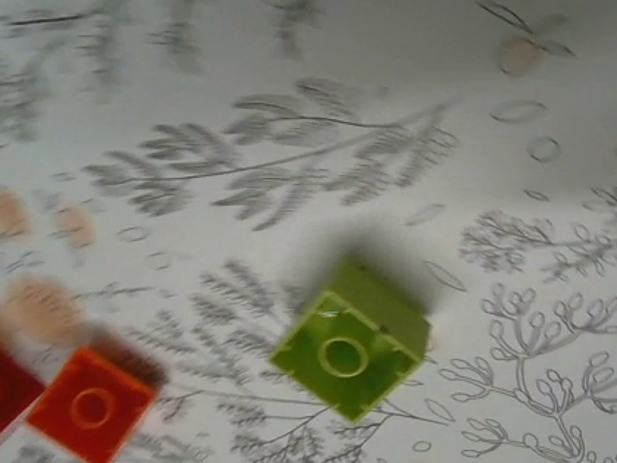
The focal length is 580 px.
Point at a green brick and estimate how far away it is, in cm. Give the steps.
Pixel: (357, 343)
Opposite edges: (318, 394), (398, 291)
Apparent size = √((398 - 318)² + (394 - 291)²) = 130 px
True size ≈ 3.7 cm
Distance = focal length · true size / apparent size = 580 · 3.7 / 130 = 16.5 cm
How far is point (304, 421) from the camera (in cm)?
19.9
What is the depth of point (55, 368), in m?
0.220
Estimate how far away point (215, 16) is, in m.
0.141
